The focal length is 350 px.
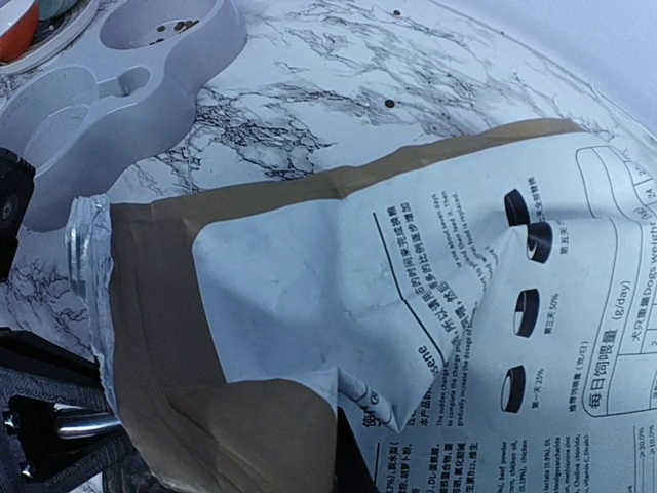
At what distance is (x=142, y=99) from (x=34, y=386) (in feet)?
0.69

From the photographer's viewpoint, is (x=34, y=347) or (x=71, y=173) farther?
(x=71, y=173)

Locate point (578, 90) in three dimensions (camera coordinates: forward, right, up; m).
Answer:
(0.328, 0.320, 0.189)

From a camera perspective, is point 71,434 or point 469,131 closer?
point 71,434

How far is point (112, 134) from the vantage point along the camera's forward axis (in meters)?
0.23

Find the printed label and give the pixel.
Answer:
(308,277)

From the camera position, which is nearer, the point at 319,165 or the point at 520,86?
the point at 319,165

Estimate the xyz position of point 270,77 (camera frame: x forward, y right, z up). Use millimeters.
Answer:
(298, -46, 152)

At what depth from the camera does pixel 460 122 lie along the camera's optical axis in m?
0.29

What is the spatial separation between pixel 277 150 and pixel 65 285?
20.0 cm

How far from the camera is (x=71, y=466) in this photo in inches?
3.64

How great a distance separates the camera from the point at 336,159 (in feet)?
0.88

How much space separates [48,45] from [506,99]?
1.763 feet

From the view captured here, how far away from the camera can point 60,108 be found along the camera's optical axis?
26.8 cm

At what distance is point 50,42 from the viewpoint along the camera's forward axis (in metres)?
0.30

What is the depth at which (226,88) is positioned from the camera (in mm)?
292

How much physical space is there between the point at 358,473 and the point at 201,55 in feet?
1.05

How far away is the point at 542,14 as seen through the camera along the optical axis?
0.32 meters
